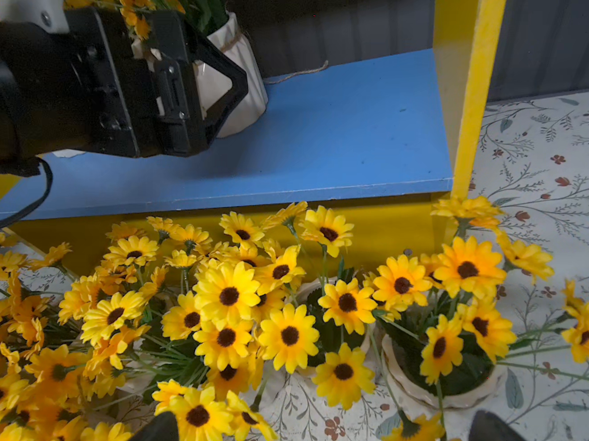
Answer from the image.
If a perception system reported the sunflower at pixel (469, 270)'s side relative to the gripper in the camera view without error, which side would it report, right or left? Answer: right
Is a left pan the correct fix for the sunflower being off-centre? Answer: no
